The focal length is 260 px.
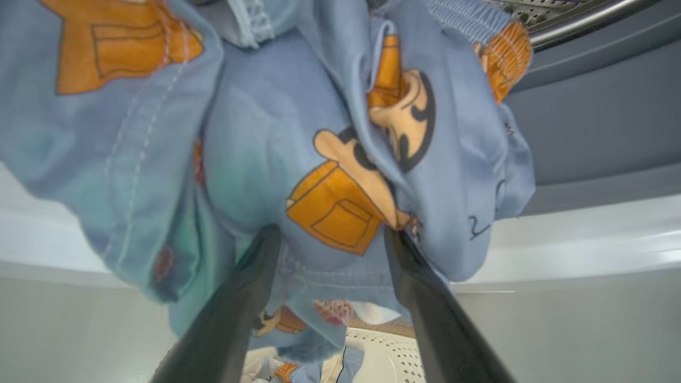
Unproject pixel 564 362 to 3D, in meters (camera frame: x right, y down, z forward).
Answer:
(0.333, 0.261, 0.367)

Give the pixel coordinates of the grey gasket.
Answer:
[585,122]

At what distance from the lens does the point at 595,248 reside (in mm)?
139

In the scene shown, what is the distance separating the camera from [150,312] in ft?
1.171

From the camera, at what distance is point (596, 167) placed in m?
0.087

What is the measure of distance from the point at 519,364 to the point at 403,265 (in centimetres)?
43.4

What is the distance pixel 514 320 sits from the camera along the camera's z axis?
38.5 centimetres

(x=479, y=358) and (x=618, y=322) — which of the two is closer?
(x=479, y=358)

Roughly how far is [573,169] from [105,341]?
520mm

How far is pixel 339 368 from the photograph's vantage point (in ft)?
1.111

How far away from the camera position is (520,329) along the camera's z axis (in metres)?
0.381

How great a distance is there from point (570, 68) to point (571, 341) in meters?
0.469

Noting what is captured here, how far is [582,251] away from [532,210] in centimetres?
9.1

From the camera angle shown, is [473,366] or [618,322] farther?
[618,322]

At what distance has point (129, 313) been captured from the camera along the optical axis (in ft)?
1.159

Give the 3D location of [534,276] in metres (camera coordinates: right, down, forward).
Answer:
(0.119, 0.055, 0.157)

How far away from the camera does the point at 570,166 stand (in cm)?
9.2
